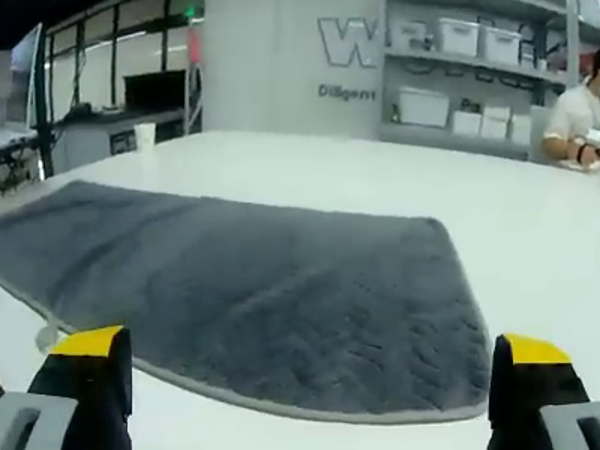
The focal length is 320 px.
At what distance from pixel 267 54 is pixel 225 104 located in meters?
0.62

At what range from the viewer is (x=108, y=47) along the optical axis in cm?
349.9

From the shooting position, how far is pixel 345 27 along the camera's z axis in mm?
2404

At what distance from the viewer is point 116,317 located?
237 millimetres

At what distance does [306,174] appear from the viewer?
68.0 centimetres

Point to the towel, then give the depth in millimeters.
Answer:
(255,291), 289 millimeters

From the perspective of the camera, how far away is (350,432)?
0.535 ft

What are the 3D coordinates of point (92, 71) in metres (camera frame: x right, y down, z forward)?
(-3.271, -2.300, 3.730)

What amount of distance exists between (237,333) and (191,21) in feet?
12.36

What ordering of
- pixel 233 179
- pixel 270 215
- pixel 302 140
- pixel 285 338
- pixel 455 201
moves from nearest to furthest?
1. pixel 285 338
2. pixel 270 215
3. pixel 455 201
4. pixel 233 179
5. pixel 302 140

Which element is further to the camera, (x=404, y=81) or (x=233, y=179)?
(x=404, y=81)

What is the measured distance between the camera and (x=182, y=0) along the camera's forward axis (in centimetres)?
295.9

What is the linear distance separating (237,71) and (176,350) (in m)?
2.93

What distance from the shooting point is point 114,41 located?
343.2 cm

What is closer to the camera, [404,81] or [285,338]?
[285,338]

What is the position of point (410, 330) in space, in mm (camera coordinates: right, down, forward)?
(88, 87, 237)

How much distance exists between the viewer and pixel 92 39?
11.553 feet

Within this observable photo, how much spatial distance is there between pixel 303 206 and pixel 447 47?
1.94 m
